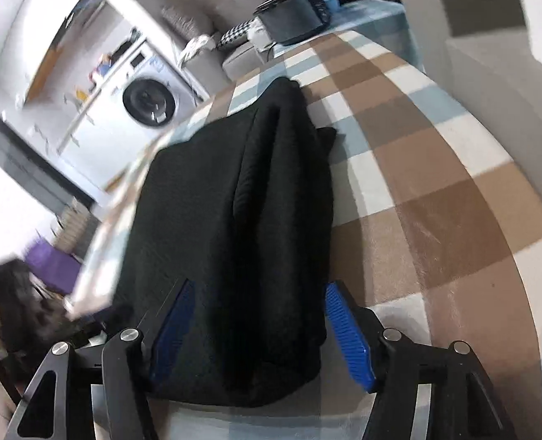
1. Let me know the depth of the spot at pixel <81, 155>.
Approx. 2.49 metres
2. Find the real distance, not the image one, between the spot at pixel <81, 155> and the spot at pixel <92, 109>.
Approx. 0.80 metres
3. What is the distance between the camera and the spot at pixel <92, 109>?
Approx. 2.01 metres
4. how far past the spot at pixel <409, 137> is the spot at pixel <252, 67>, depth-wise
Approx. 1.40 metres
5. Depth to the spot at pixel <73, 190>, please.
Approx. 2.61 metres
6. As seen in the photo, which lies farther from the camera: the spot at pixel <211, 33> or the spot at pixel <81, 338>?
The spot at pixel <211, 33>
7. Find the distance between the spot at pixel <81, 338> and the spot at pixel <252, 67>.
Approx. 1.84 metres
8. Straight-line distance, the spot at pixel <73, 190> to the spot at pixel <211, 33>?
Approx. 2.60 metres
